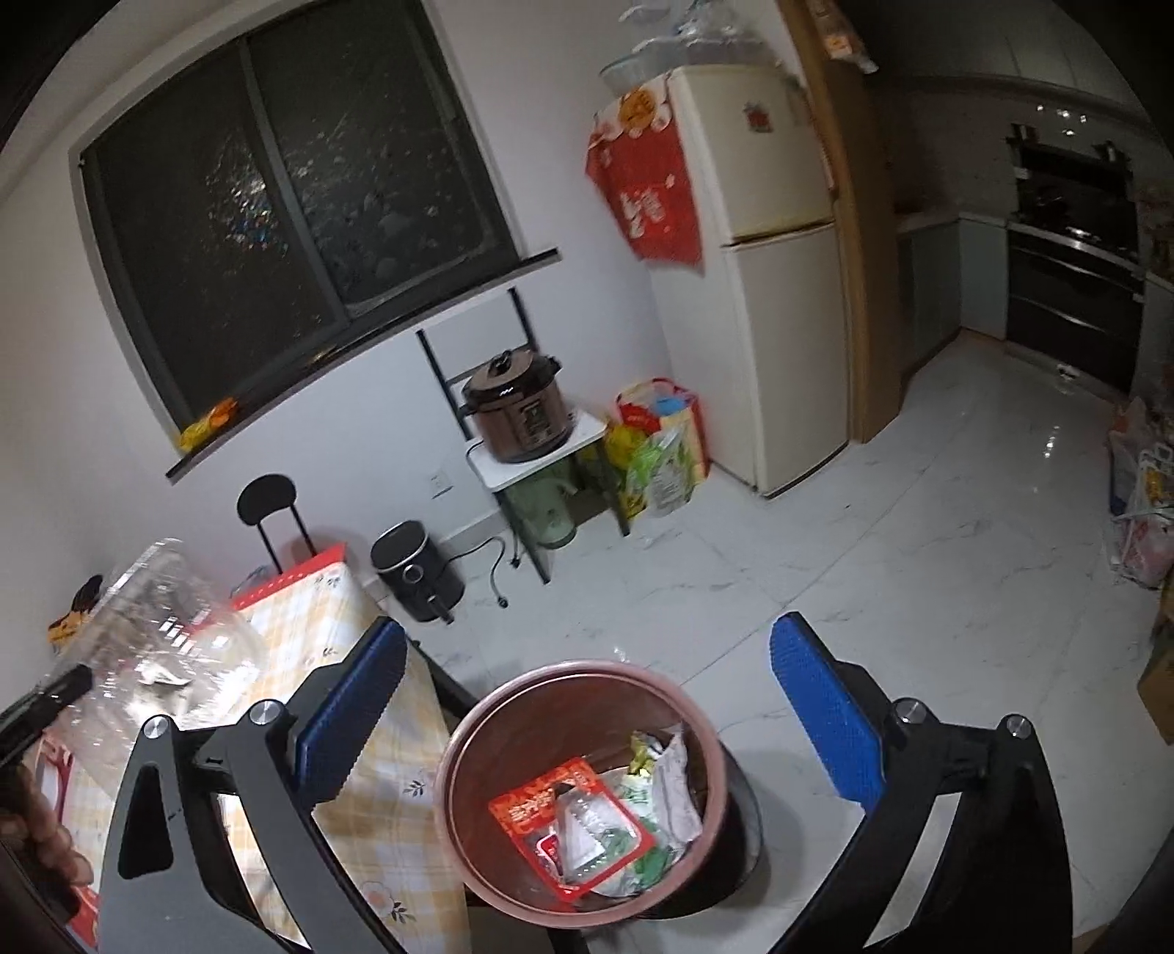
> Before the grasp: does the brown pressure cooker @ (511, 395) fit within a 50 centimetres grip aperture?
yes
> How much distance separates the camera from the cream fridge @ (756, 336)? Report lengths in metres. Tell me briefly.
The cream fridge @ (756, 336) lies at roughly 1.128 metres from the camera.
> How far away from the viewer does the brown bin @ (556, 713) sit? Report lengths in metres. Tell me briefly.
The depth of the brown bin @ (556, 713) is 0.427 metres.
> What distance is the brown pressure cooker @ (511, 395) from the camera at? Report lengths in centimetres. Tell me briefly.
The brown pressure cooker @ (511, 395) is at a depth of 116.3 centimetres.
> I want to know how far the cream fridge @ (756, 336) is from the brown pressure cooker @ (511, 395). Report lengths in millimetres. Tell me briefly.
Between the cream fridge @ (756, 336) and the brown pressure cooker @ (511, 395), the distance is 684 millimetres.
